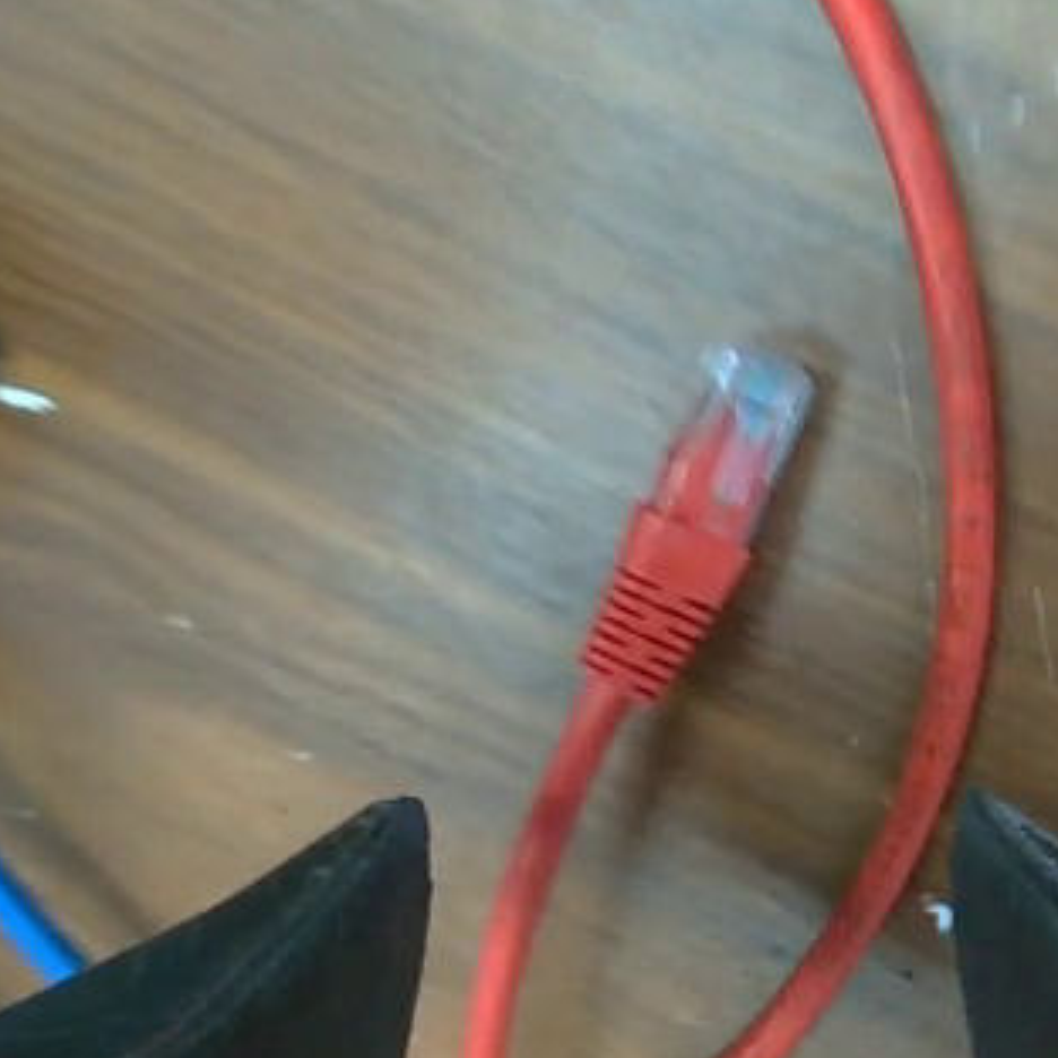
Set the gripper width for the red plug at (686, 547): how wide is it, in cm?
Around 1.3cm.
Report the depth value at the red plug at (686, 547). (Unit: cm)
Around 15.9cm.
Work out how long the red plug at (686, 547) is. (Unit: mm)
Around 44mm.
